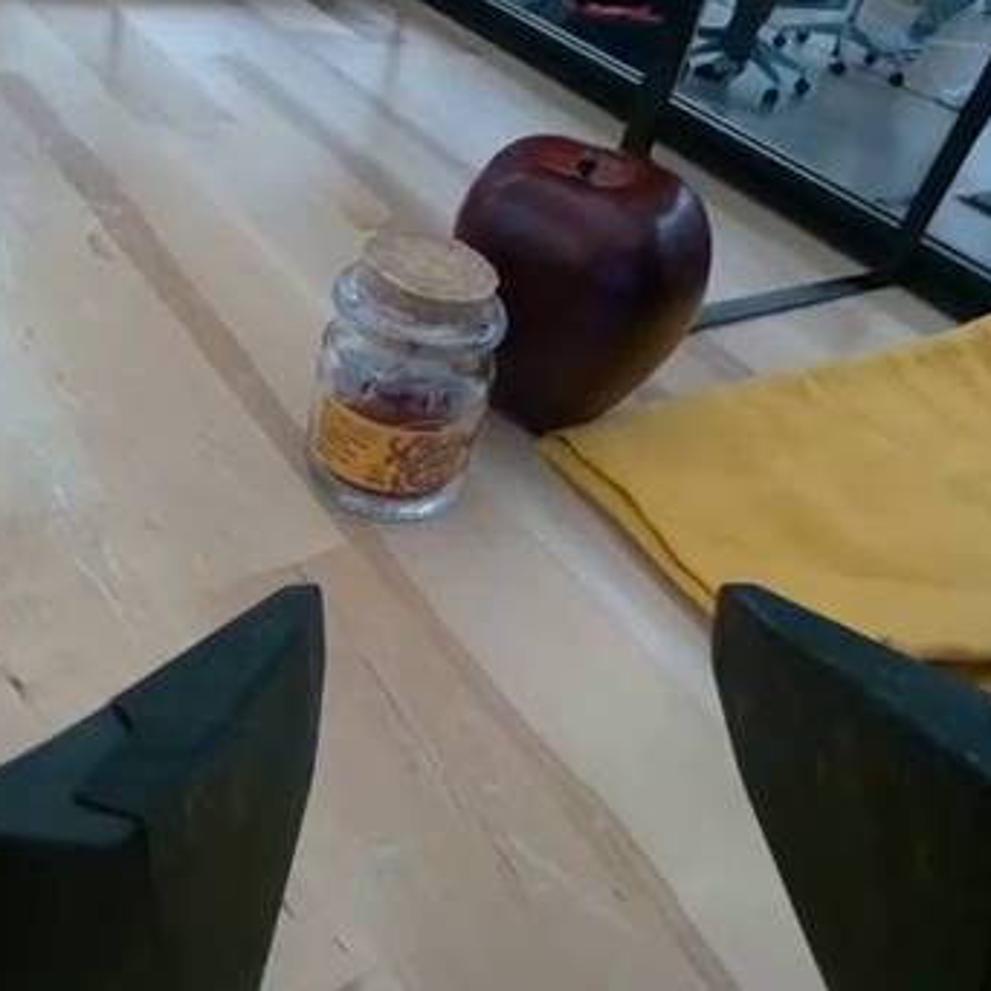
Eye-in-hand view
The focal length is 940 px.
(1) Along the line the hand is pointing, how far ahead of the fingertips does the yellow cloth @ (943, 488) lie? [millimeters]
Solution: roughly 165 mm
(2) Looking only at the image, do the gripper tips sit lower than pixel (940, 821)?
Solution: no
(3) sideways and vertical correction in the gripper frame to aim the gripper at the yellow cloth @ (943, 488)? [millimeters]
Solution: 138 mm right; 49 mm down
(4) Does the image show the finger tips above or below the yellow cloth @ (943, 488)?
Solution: below
